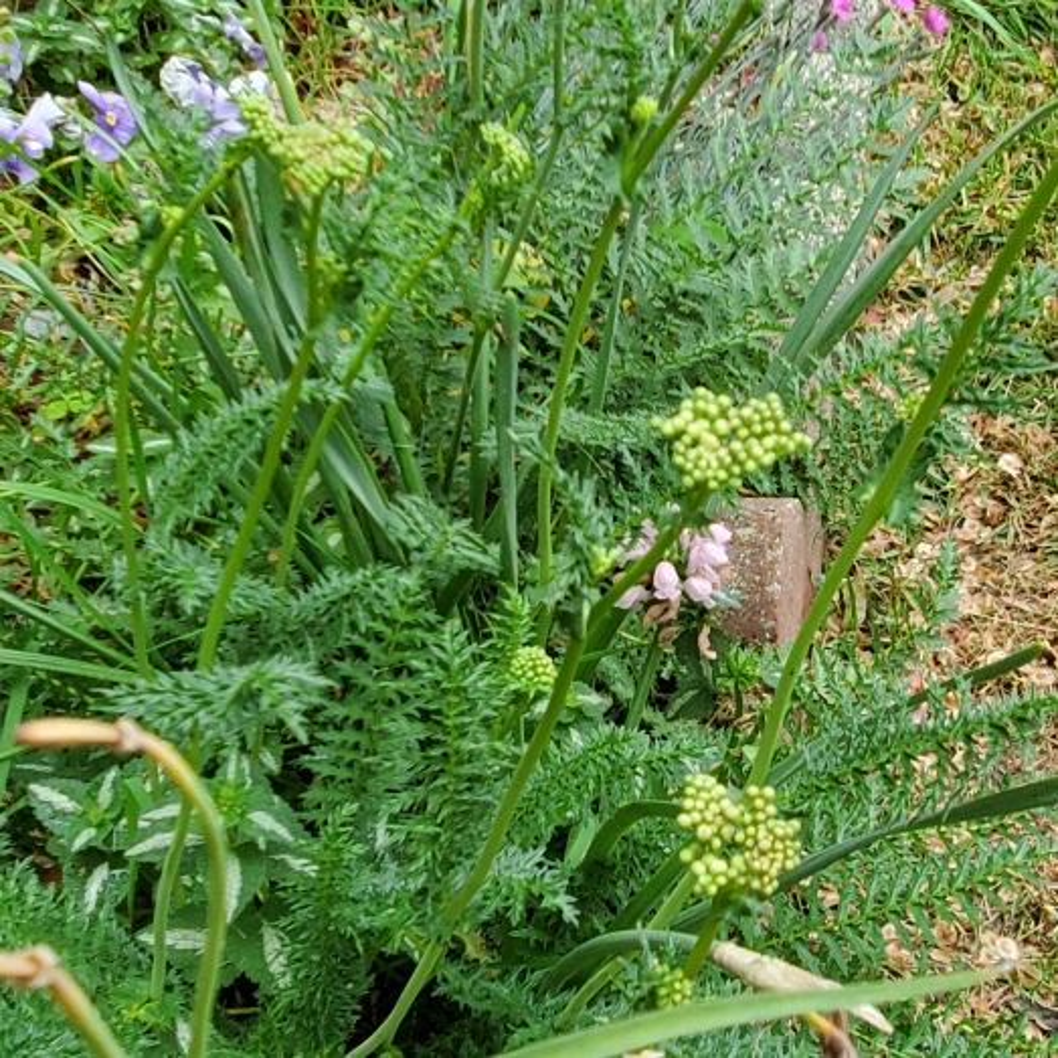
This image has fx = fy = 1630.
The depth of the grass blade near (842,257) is 94 centimeters.
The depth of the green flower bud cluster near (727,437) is 62 centimeters.
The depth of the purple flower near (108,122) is 113 centimeters.
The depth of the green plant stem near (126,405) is 72 centimeters.
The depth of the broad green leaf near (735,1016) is 56 centimeters.
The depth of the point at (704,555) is 104 centimeters.
